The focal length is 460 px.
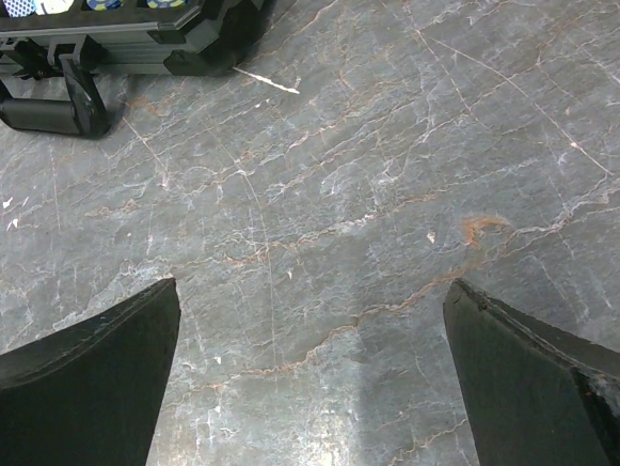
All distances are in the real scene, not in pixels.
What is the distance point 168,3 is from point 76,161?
14.3cm

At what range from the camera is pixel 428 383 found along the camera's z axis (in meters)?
0.191

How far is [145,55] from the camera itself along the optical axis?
0.949ft

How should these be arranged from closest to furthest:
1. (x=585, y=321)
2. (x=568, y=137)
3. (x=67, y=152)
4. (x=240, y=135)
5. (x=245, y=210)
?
(x=585, y=321)
(x=568, y=137)
(x=245, y=210)
(x=240, y=135)
(x=67, y=152)

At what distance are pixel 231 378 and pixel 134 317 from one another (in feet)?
0.423

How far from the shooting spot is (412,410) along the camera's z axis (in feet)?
0.625

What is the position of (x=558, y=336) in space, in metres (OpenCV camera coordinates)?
(0.052, 0.022, 0.095)

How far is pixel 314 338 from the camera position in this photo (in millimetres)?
219

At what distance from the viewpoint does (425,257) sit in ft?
0.688

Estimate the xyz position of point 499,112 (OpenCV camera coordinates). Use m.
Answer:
(0.090, -0.057, 0.218)

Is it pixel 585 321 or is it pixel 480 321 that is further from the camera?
pixel 585 321

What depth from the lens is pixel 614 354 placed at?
0.086 m

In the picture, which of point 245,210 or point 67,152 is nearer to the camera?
point 245,210

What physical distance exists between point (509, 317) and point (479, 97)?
15.1 cm

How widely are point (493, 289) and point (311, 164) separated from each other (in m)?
0.115

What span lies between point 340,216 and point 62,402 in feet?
0.556

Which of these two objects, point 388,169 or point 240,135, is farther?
point 240,135

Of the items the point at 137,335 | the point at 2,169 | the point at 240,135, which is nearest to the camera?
the point at 137,335

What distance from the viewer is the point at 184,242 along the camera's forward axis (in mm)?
273

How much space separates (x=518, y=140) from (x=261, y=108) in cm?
14.8

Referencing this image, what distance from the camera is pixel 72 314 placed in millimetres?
292

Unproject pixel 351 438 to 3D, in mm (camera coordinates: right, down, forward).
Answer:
(18, 88, 197)

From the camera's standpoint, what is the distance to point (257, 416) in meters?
0.218
